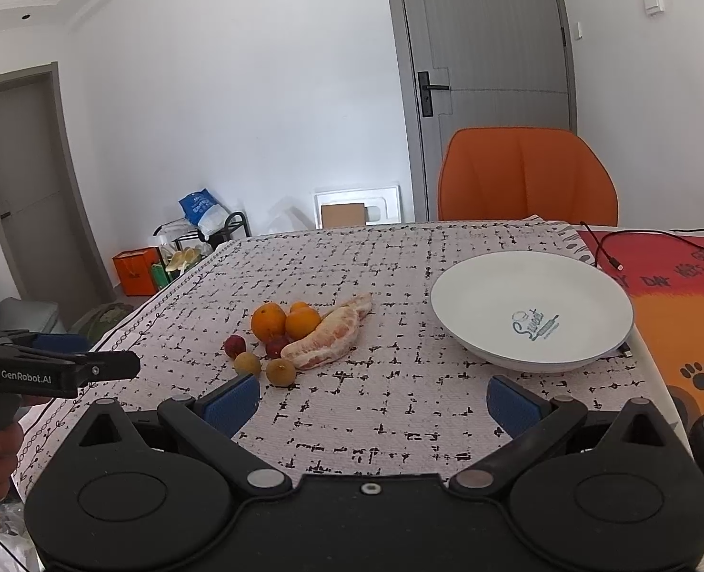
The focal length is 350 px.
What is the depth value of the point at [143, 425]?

Around 77 mm.

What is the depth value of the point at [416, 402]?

Around 269 mm.

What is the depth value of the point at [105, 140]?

Around 1988 mm.

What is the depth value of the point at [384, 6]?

Around 1347 mm.

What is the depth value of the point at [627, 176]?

Around 995 mm.

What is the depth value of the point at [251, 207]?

Around 2039 mm.

